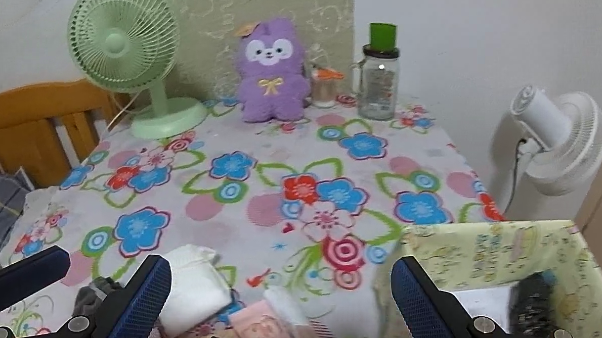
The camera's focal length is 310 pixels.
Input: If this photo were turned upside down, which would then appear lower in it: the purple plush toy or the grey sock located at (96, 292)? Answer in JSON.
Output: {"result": "the purple plush toy"}
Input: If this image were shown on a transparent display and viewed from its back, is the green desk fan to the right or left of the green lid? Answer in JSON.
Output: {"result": "right"}
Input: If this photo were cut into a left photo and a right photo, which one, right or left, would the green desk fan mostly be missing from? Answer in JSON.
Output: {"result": "right"}
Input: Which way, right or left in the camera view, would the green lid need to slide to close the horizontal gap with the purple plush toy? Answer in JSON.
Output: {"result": "left"}
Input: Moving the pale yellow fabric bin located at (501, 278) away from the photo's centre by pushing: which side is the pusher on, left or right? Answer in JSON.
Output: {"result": "left"}
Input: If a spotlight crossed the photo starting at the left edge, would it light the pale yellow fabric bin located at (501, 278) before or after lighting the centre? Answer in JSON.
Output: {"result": "after"}
